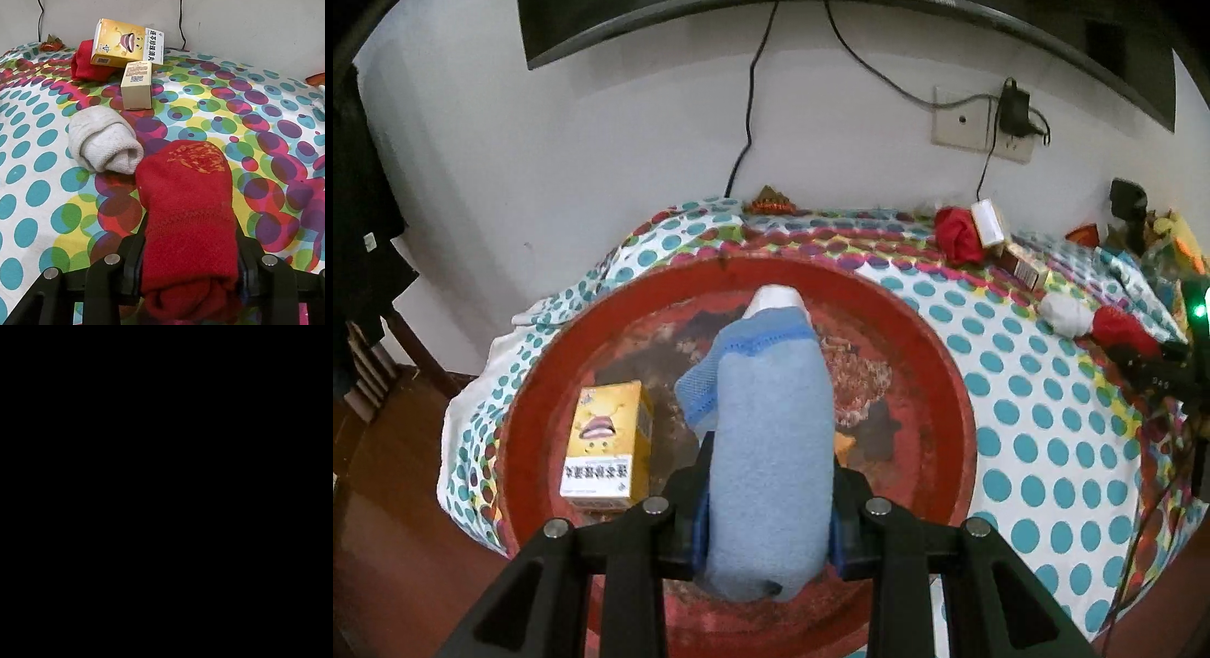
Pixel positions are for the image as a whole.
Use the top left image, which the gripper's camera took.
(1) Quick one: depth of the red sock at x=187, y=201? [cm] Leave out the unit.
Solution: 8.9
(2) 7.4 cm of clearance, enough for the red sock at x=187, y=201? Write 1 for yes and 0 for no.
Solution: 1
